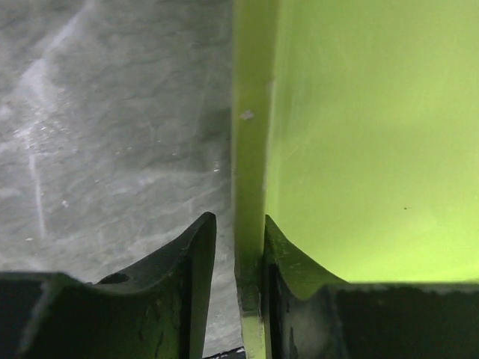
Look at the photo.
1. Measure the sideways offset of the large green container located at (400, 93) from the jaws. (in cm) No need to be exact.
right: 8
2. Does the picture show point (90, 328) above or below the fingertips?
below
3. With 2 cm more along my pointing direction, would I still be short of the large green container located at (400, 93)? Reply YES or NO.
YES
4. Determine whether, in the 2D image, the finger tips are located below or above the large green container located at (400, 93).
below
